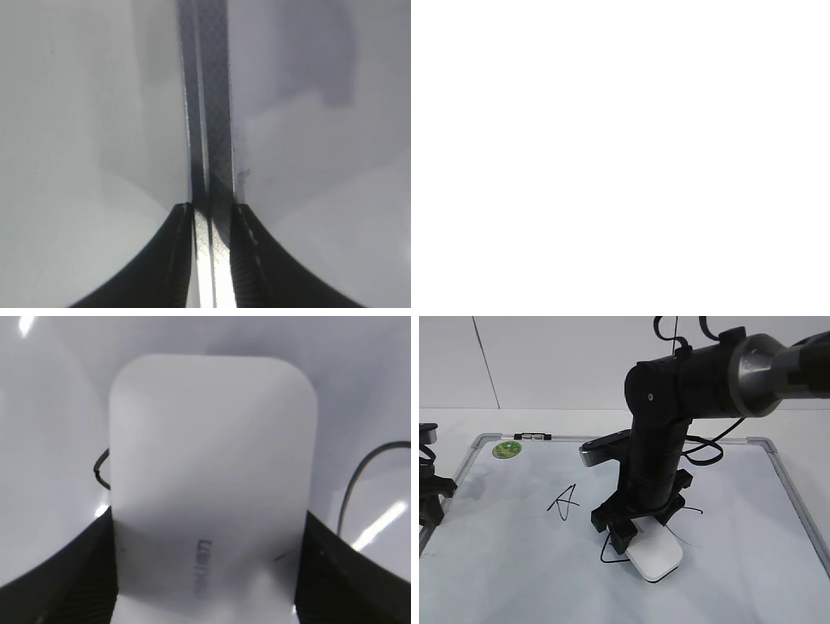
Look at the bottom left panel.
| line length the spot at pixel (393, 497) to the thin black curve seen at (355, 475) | 0.020 meters |
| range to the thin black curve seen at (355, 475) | 0.139 meters |
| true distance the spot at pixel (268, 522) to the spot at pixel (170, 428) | 0.041 meters |
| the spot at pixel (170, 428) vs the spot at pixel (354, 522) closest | the spot at pixel (170, 428) |
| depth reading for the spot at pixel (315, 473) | 0.140 meters |
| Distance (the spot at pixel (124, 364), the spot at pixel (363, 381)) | 0.098 meters |
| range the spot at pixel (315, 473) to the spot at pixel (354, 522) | 0.031 meters |
